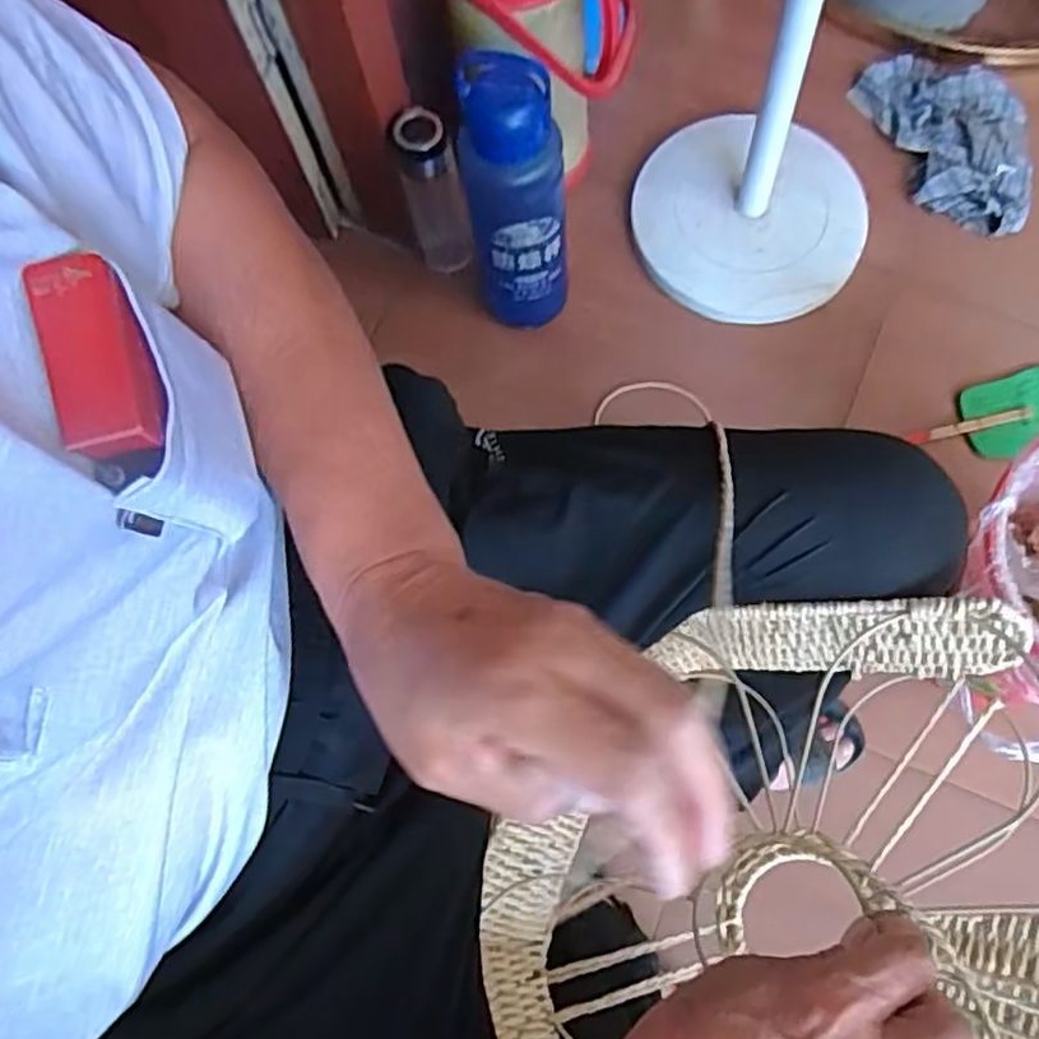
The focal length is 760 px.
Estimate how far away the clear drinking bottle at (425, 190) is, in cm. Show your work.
Edge pixels: (410, 105), (454, 274)
True size ~ 21.4 cm
Apparent size = sqrt((454 - 410)**2 + (274 - 105)**2) = 175 px
Distance from the camera = focal length * true size / apparent size = 760 * 21.4 / 175 = 92.9 cm
